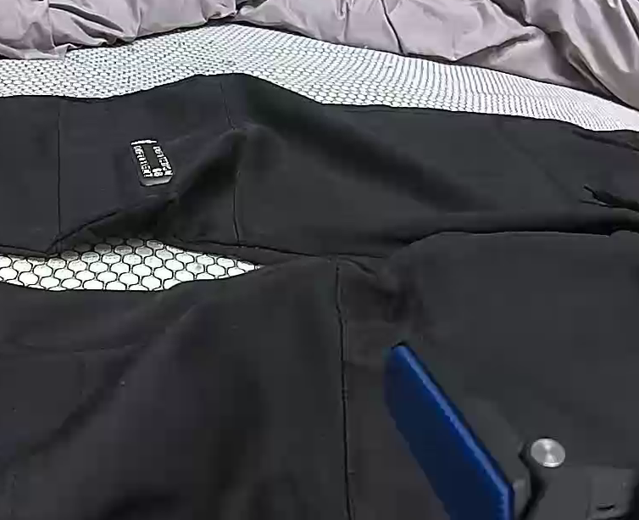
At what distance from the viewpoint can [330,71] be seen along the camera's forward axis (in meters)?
0.612

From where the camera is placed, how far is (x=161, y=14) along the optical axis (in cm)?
61.2

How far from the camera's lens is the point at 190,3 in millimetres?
638

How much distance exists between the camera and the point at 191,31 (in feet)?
2.172

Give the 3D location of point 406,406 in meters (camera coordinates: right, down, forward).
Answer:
(0.020, 0.031, 0.110)

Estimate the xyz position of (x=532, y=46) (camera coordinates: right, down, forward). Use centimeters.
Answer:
(35.4, -31.0, 73.3)

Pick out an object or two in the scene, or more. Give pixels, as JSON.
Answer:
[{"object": "small label", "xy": [150, 166]}]

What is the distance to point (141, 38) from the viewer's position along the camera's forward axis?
0.618m

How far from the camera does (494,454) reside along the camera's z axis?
0.081m

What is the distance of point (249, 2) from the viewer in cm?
69.6

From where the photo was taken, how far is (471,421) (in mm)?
89
